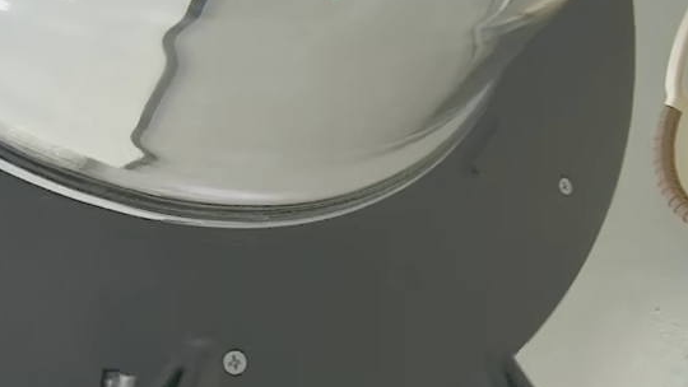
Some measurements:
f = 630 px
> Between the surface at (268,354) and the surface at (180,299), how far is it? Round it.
roughly 3cm
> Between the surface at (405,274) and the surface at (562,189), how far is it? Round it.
roughly 9cm
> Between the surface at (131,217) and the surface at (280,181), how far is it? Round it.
roughly 5cm
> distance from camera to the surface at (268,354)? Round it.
roughly 20cm
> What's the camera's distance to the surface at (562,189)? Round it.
roughly 28cm
